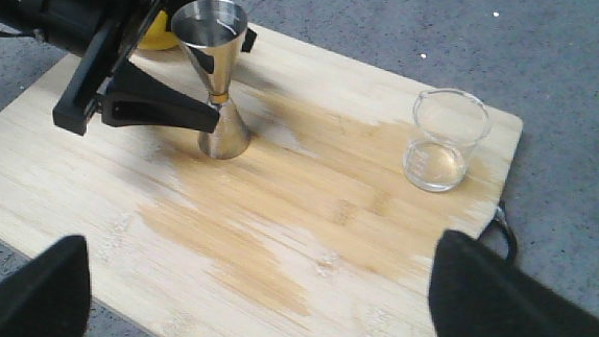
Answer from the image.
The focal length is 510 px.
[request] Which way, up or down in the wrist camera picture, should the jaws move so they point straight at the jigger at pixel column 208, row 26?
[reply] up
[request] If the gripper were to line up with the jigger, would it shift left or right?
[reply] left
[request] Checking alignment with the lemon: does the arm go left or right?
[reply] left
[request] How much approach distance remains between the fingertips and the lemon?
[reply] 33.3 cm
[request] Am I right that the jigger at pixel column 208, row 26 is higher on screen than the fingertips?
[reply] yes
